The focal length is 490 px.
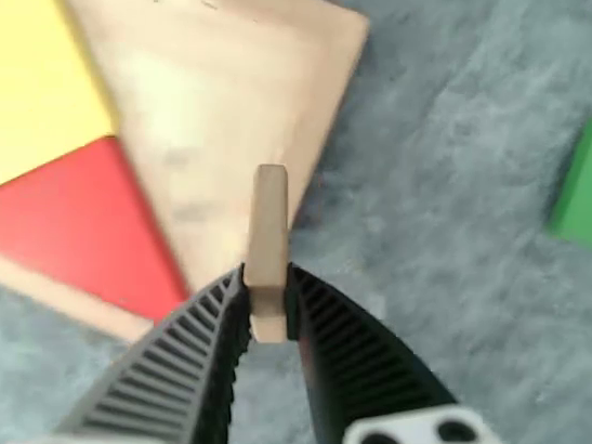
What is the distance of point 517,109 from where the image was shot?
0.145 metres

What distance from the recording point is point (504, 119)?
0.478 feet

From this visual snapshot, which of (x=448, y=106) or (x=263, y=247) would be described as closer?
(x=263, y=247)

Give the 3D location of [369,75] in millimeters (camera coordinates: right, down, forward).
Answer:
(23, -45, 150)

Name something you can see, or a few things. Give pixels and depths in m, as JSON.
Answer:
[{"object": "square wooden tray", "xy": [234, 63], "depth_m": 0.152}, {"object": "red triangle", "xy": [70, 226], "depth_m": 0.158}]

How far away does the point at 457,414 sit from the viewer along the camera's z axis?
75 mm

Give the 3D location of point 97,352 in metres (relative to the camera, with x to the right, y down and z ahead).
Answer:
(-0.069, 0.045, 0.172)

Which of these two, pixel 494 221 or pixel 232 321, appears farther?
pixel 494 221

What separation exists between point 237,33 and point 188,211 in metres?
0.058

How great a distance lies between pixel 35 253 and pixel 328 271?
0.095 m

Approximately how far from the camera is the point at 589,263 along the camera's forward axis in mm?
147

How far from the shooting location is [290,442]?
0.167 metres

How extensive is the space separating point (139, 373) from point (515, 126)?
0.123m

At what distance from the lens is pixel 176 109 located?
156mm

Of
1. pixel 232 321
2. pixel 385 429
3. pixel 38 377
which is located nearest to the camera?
pixel 385 429

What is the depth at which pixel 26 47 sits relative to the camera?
0.154 metres

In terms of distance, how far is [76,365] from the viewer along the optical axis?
0.570 ft

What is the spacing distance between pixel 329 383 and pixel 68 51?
12.8 centimetres
